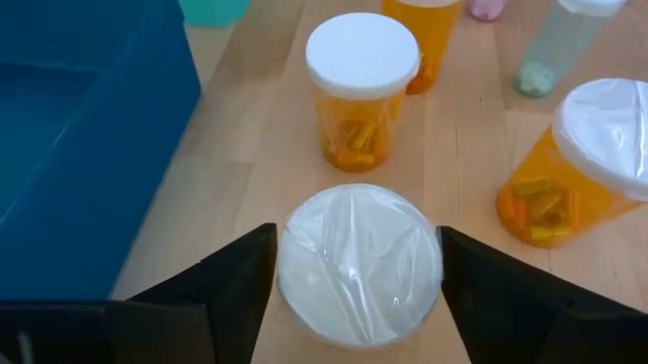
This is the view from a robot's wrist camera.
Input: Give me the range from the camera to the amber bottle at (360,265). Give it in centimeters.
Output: 9.1cm
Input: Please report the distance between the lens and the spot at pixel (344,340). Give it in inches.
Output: 3.4in
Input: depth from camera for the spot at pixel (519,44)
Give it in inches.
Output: 9.0in
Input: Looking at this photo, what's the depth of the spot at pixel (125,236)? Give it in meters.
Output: 0.155m
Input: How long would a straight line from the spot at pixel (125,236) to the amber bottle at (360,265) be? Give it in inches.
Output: 4.9in
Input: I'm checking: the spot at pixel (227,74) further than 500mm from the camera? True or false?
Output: false
